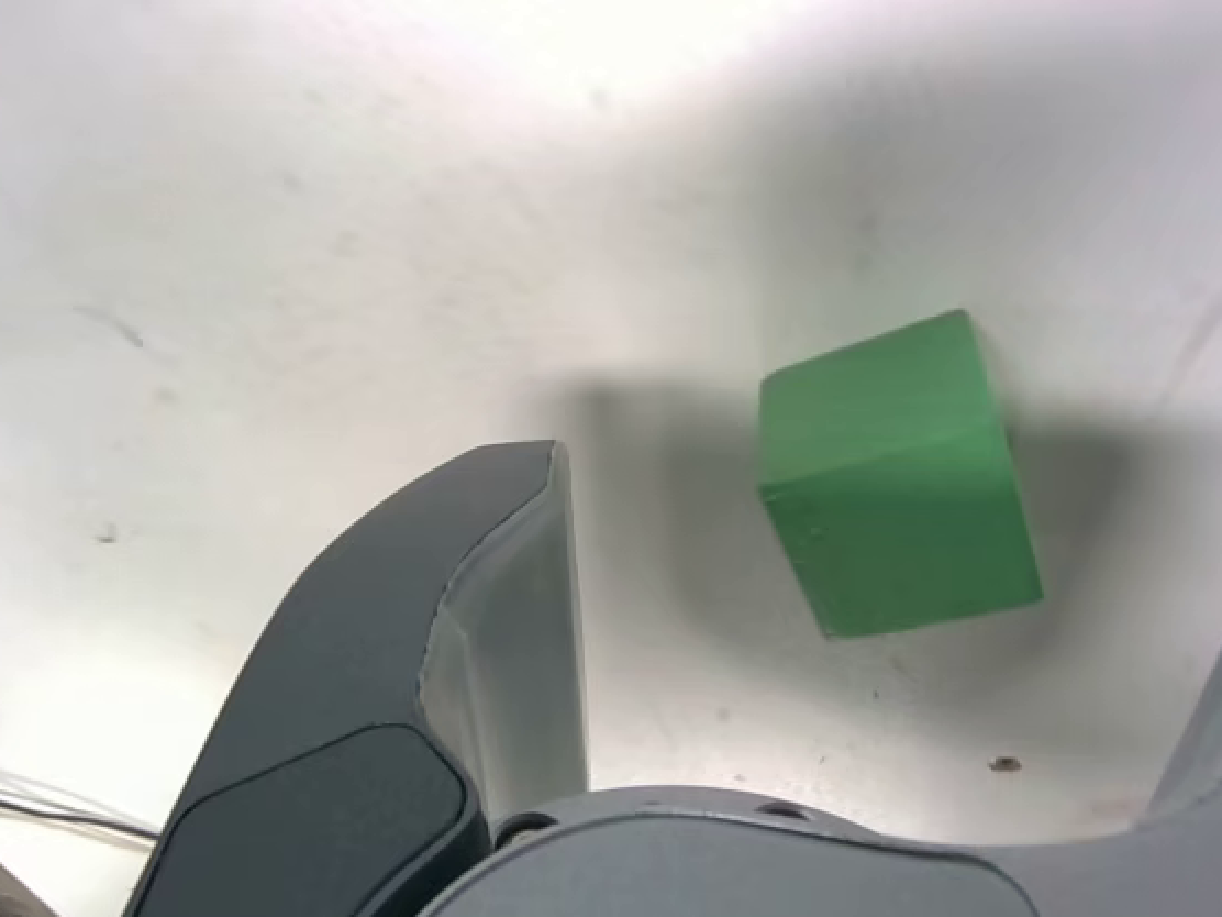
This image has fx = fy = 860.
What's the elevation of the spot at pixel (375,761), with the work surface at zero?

0.120 metres.

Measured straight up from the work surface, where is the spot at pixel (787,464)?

0.035 metres.

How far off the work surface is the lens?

0.160 metres.

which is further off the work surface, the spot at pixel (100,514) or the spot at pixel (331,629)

The spot at pixel (331,629).

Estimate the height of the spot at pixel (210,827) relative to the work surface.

0.128 metres.

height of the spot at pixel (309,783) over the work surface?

0.123 metres.

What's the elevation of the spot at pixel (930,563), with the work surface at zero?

0.039 metres.

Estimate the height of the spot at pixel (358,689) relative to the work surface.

0.112 metres.

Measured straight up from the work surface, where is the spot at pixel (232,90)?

0.000 metres.

